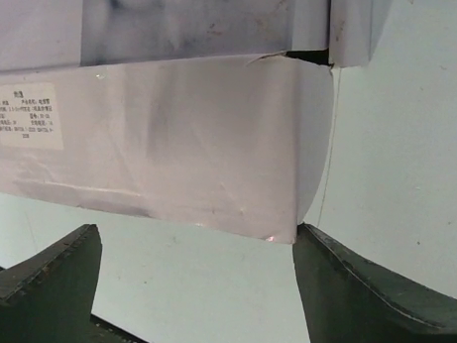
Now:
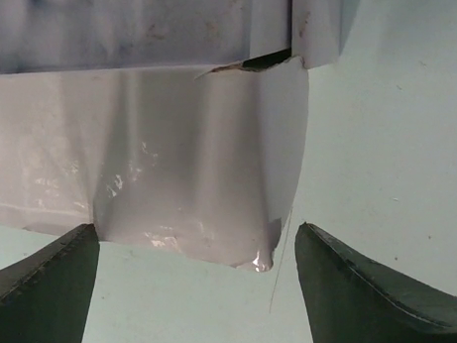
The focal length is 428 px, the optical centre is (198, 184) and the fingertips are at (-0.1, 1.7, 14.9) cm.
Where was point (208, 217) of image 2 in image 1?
[243, 193]
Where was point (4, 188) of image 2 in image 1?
[67, 169]
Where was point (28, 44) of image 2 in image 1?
[107, 41]
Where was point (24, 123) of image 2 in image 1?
[95, 109]
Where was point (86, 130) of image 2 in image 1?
[147, 114]
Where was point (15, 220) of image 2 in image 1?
[71, 199]
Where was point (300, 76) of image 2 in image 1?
[333, 76]
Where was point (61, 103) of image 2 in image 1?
[130, 90]
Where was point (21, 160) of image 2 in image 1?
[86, 142]
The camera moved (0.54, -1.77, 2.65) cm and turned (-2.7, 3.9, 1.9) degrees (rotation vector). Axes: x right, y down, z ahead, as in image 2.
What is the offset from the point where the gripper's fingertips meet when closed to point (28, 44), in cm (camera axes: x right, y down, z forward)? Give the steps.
Match in image 1: (107, 41)
Lens distortion: small
Without the rotation = (107, 41) rotated by (2.7, -3.9, -1.9) degrees = (69, 19)
Shift in x = 69 − 28 = 41 px
Pixels from centre = 69 − 198 = -129 px
Depth = (focal length × move right − pixels from centre × move ahead) ÷ shift = (428 × 0.54 − (-129) × 2.65) ÷ 41 = (231.12 − (-341.85)) ÷ 41 = 572.97 ÷ 41 = 14.0 cm
Right of the camera = (x − centre x) × depth ÷ focal length = (28 − 198) × 14.0 ÷ 428 = -5.6 cm
Down from the camera = (y − centre y) × depth ÷ focal length = (44 − 184) × 14.0 ÷ 428 = -4.6 cm
Offset = (right, down, depth) − fingertips = (-5.6, -4.6, 14.0) − (-0.1, 1.7, 14.9) = (-5.5, -6.3, -0.9) cm
Would the fingertips close on that exact spot? no
